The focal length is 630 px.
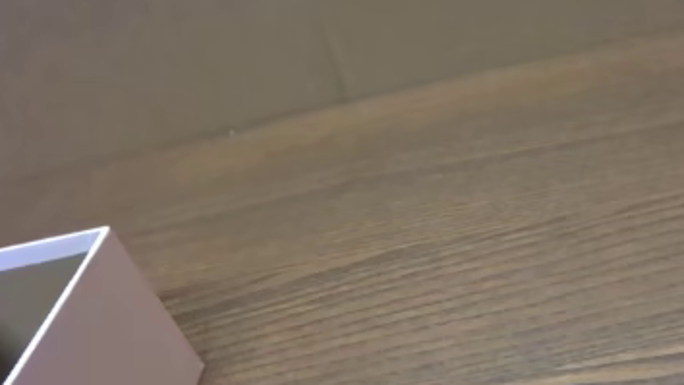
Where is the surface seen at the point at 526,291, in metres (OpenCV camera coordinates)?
(0.104, 0.055, 0.340)

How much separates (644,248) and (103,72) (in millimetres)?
527

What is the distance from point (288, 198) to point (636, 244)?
0.27 m

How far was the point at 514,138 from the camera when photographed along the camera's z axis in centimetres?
48.2

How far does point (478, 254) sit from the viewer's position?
0.38 meters

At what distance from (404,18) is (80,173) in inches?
14.51

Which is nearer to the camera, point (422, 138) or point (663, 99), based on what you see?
point (663, 99)

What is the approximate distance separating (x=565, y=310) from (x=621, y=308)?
29 mm

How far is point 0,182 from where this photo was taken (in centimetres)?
73.0

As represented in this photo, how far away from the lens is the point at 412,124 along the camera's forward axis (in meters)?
0.56

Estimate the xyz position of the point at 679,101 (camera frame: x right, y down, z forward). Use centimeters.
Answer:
(25.9, -7.1, 45.3)

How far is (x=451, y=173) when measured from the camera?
0.47m

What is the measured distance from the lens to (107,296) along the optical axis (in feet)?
1.00

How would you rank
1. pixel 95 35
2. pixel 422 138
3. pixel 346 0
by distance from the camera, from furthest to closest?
pixel 95 35, pixel 346 0, pixel 422 138

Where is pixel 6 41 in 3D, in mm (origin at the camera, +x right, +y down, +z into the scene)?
(-306, -138, 643)

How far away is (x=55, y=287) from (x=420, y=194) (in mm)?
237

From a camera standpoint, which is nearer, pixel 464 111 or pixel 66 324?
pixel 66 324

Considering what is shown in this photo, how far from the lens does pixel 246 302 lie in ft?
1.36

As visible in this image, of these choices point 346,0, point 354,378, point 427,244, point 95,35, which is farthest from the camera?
point 95,35

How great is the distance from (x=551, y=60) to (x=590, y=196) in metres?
0.23

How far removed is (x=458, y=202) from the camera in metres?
0.43

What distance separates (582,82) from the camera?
0.53 metres

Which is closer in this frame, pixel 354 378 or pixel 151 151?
pixel 354 378
